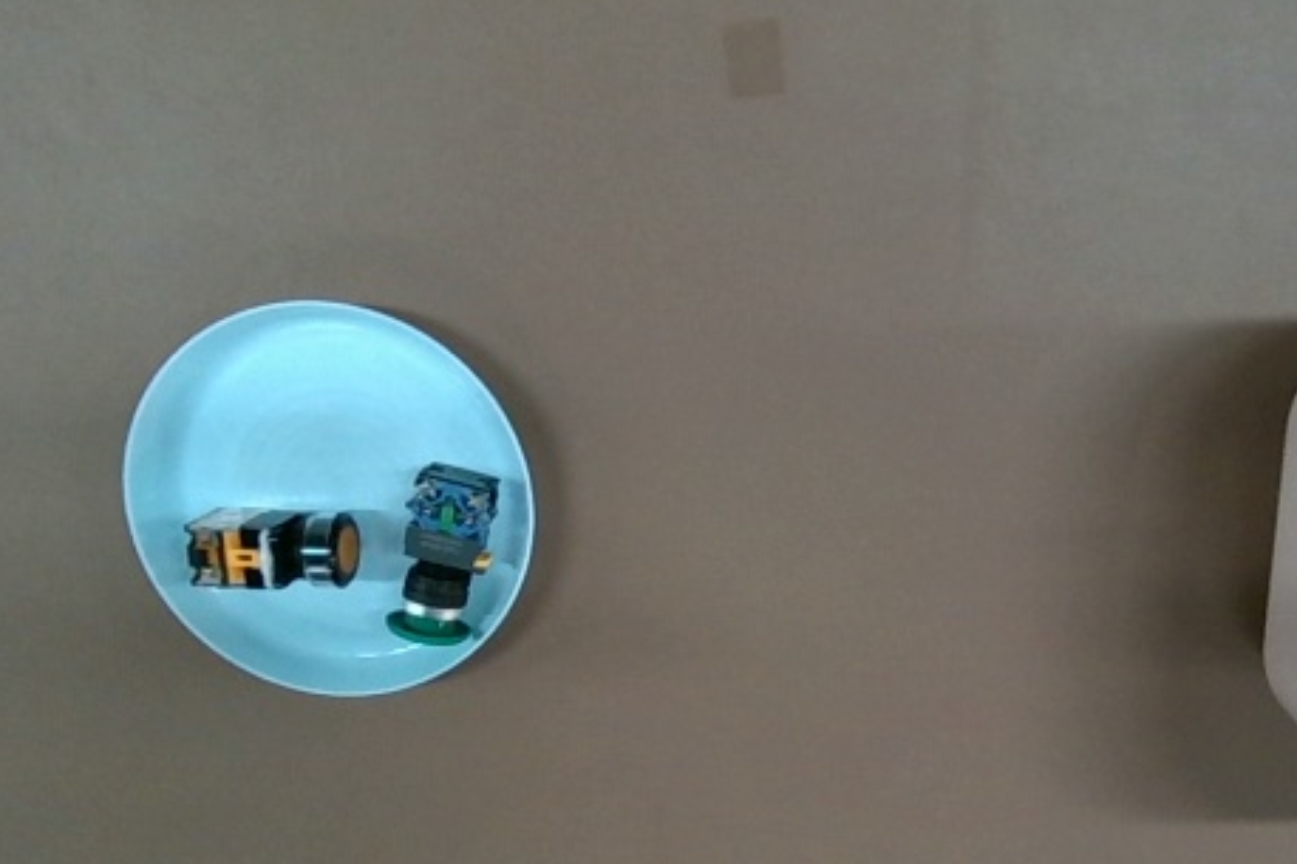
width of the light blue plate in scene - 186 mm
the light blue plate camera depth - 501 mm
